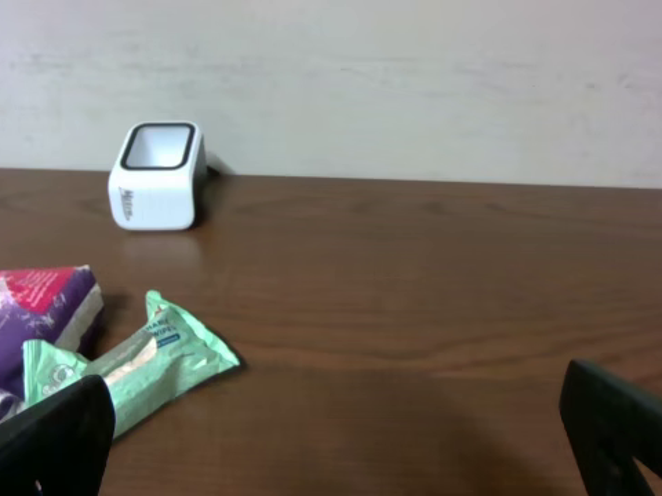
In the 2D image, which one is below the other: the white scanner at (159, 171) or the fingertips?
the fingertips
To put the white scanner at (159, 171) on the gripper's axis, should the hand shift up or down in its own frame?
down
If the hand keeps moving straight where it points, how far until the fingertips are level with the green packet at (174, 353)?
15.2cm
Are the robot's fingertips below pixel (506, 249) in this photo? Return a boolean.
true
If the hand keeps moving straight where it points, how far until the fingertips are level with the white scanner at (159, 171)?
37.1cm
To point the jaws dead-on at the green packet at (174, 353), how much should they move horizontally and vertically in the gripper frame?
9.5cm left and 10.4cm down
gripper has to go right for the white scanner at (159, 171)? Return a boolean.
false
